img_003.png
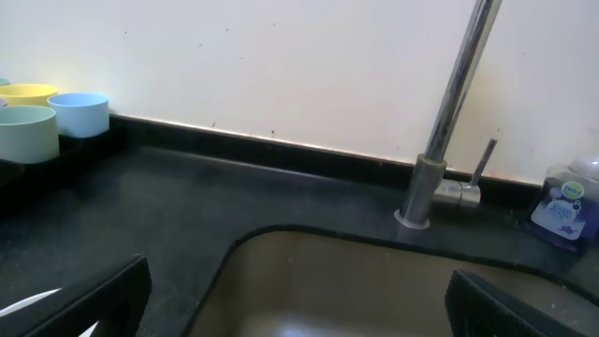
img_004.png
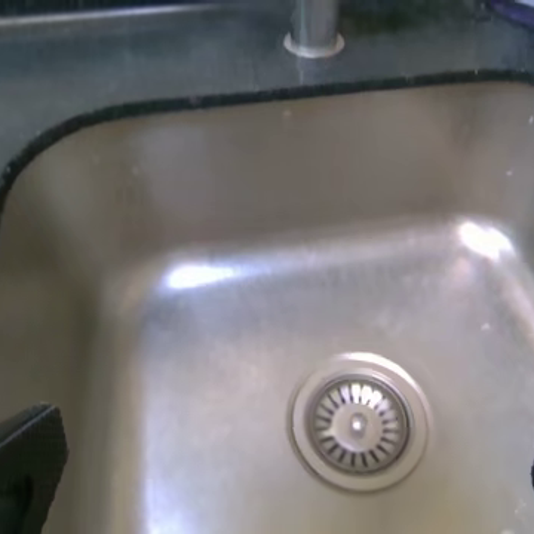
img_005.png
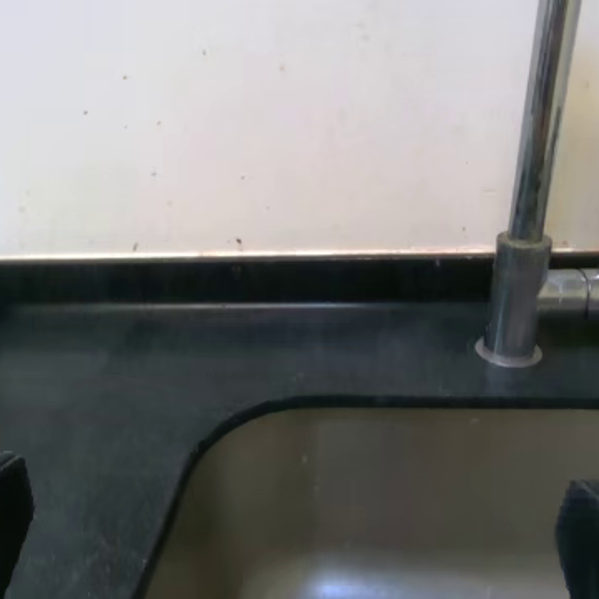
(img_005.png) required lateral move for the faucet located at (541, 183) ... Right
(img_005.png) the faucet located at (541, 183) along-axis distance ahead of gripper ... 0.291 m
